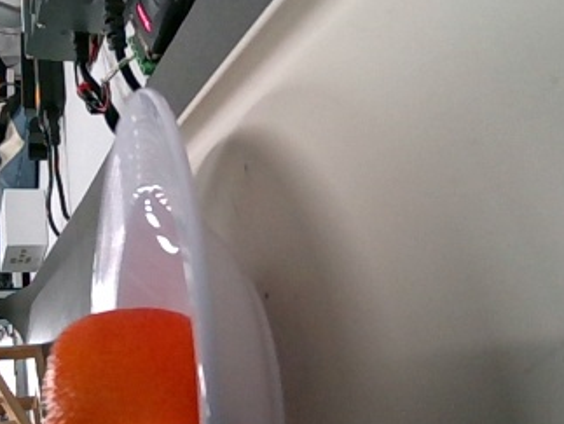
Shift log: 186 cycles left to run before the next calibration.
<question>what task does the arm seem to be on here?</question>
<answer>Probably some tabletop handling of a pale curved dish-like item and an orange object, but the exact step isn't clear.</answer>
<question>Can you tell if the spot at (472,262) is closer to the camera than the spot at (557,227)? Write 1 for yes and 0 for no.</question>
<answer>0</answer>
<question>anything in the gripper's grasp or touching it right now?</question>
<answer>Can't tell, no jaws clearly visible</answer>
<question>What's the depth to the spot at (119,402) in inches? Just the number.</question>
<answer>7.3</answer>
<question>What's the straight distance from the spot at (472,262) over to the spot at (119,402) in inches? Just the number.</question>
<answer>4.1</answer>
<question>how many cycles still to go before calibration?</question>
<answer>186 cycles</answer>
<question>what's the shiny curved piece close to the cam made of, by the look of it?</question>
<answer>Looks like translucent plastic</answer>
